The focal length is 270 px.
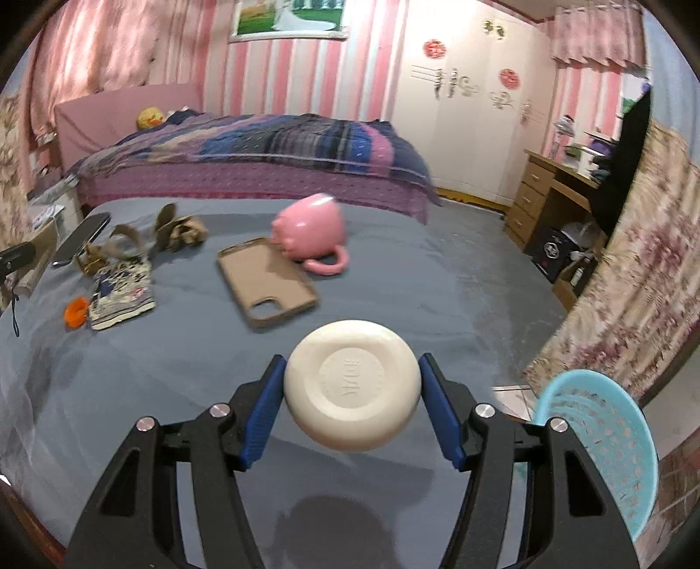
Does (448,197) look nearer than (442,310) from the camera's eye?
No

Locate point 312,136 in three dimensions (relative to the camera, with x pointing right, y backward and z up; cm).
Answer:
(-16.1, -99.5, 63.0)

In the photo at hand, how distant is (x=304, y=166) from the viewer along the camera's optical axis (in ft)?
3.21

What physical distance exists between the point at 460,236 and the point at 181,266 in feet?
5.77

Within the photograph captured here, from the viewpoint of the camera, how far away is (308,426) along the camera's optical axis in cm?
9.5

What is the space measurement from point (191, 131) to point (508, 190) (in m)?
2.77

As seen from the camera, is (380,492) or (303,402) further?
(380,492)

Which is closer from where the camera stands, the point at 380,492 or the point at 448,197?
the point at 380,492

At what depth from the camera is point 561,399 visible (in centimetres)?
23.5

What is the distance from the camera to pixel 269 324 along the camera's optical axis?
0.794 ft

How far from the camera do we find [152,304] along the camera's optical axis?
0.764ft

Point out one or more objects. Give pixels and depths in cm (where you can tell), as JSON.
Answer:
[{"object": "light blue basket", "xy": [608, 442]}, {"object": "round white lid", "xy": [352, 385], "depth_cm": 10.2}, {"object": "brown phone case", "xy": [267, 280], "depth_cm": 29.2}, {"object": "orange cap", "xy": [77, 311]}, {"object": "floral curtain", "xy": [635, 280]}, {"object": "pink mug", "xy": [313, 232], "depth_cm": 30.4}]

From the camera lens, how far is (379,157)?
3.190 ft

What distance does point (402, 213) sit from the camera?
1.06 meters

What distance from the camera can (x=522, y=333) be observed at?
1.03 metres

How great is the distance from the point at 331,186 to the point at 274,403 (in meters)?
1.03

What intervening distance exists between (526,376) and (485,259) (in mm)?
944

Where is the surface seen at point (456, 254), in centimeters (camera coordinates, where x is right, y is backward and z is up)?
(62.8, -150.1, 19.2)
